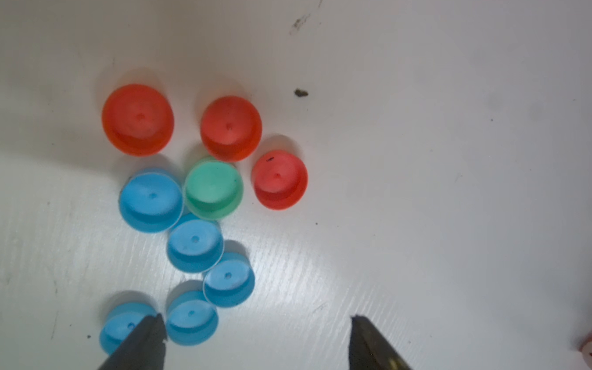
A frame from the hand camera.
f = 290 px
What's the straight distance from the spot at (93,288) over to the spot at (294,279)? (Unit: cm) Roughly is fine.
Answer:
10
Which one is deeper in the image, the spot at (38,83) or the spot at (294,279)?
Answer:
spot at (294,279)
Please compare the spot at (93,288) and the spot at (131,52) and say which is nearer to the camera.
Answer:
spot at (131,52)
